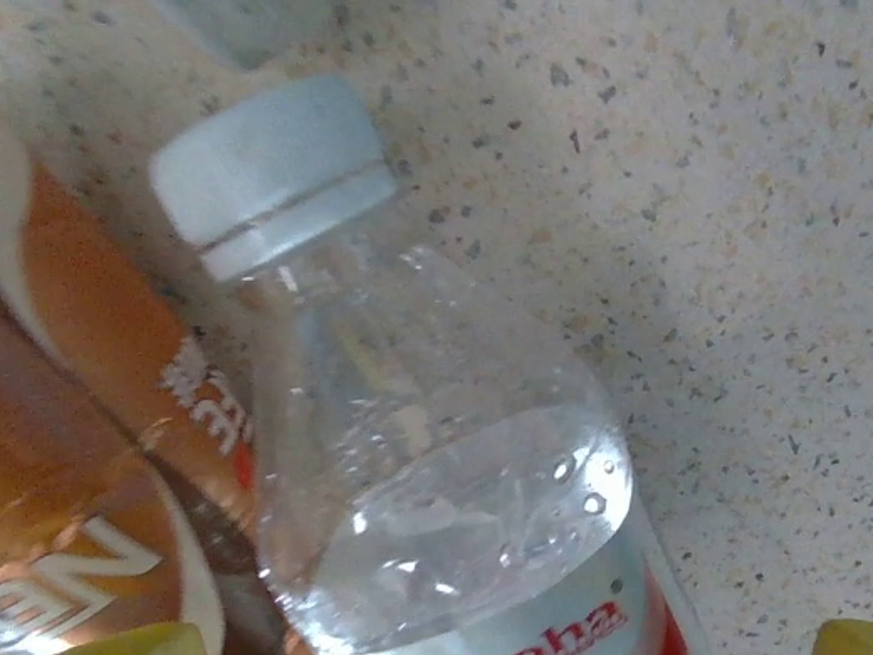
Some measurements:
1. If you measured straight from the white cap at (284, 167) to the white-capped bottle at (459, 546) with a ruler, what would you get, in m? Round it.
approx 0.05 m
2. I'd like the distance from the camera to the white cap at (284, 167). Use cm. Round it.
That's 8 cm.
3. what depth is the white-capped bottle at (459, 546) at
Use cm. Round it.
Close to 9 cm.
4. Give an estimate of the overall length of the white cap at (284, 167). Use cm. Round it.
Estimated 3 cm.
